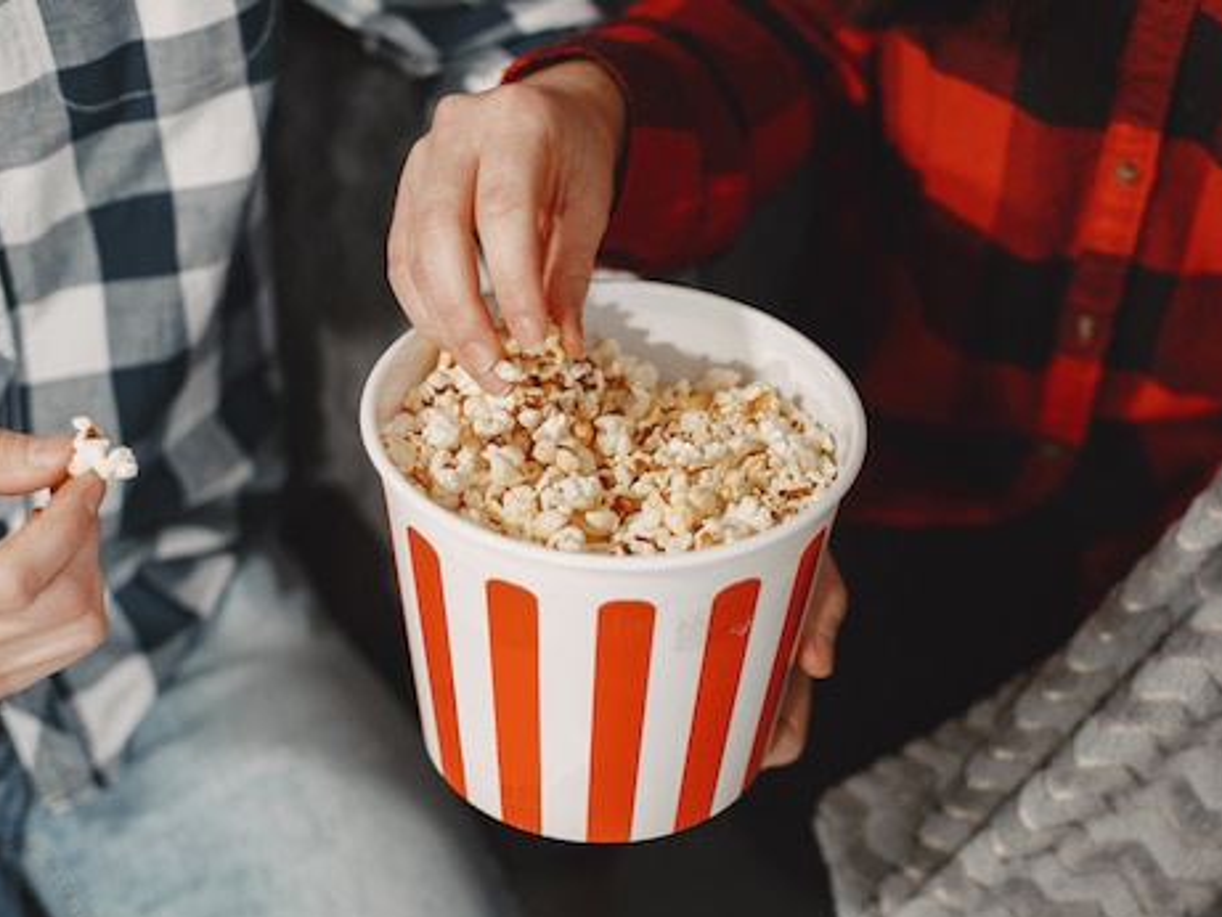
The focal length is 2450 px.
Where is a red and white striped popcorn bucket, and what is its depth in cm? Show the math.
Pixel: (600, 624)
Opposite edges: (515, 825), (743, 306)
Apparent size = √((743 - 515)² + (825 - 306)²) = 567 px
Actual size ≈ 20.5 cm
Depth = focal length · actual size / apparent size = 2450 · 20.5 / 567 = 88.6 cm
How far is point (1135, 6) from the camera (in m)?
1.032
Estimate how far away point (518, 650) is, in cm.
86.0
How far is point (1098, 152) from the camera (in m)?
1.070
